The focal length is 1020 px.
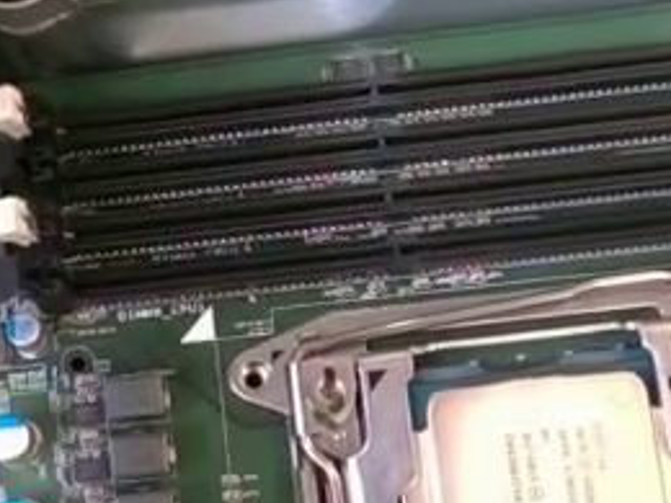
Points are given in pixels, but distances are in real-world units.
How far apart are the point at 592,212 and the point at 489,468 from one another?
5.2 cm

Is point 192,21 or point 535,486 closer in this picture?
point 535,486

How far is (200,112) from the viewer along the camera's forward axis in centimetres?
19.4

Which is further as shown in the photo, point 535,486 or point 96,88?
point 96,88

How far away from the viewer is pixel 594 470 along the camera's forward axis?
0.177 m

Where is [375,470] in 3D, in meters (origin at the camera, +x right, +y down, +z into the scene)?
(0.007, 0.038, 0.175)

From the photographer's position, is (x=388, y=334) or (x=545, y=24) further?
(x=545, y=24)

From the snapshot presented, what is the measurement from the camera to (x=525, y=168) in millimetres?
197

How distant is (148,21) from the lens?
19.3 centimetres

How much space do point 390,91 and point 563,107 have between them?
0.104ft

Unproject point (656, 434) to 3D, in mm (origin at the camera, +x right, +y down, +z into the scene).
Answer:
(54, 32, 180)

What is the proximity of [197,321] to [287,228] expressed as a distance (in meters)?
0.024

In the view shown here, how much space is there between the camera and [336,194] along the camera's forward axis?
0.632ft

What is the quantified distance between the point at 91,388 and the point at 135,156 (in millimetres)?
44

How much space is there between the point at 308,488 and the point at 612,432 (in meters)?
0.052

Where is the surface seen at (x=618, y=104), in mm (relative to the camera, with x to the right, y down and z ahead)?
(51, -26, 201)

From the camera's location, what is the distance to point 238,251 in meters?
0.190

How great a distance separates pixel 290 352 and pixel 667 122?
80 mm

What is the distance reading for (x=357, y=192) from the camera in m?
0.193

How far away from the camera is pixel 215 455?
0.179 m

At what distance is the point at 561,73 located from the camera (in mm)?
202
